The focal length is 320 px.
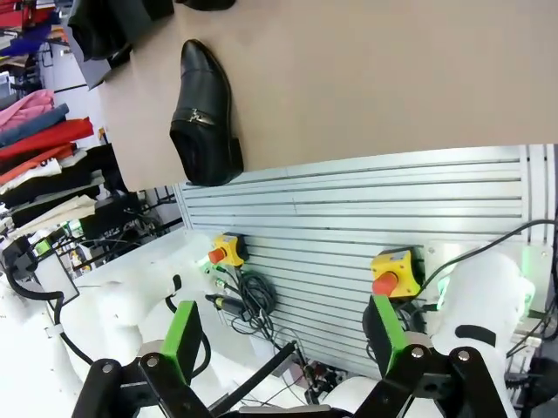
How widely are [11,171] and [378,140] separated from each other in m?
1.948

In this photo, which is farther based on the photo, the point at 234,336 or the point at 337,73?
the point at 234,336

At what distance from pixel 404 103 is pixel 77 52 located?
2.967ft

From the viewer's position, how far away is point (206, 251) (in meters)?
0.950

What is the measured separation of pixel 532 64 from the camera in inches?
8.90

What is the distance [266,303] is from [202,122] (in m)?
0.575

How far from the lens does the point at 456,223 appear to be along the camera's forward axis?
19.06 inches

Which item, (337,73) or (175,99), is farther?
(175,99)

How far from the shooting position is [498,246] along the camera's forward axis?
1.421 feet

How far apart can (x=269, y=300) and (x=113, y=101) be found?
2.496ft

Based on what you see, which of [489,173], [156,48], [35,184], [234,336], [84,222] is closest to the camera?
[489,173]

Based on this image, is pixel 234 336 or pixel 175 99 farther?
pixel 234 336

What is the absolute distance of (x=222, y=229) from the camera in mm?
949

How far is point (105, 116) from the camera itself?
92.5cm

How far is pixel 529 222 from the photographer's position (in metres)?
0.391

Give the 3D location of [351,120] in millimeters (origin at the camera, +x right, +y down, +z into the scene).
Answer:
(98, -125, 402)

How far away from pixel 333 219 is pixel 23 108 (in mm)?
2124

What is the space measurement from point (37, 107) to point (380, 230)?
218.9 centimetres

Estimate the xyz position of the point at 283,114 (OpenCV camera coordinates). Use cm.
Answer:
(0.9, -15.4, 47.0)

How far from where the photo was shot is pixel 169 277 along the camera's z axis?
34.53 inches

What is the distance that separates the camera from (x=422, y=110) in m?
0.335

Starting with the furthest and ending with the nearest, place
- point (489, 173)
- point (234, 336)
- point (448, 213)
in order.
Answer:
point (234, 336) → point (448, 213) → point (489, 173)

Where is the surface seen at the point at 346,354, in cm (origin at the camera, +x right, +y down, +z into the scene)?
(18.7, 38.3, 79.5)
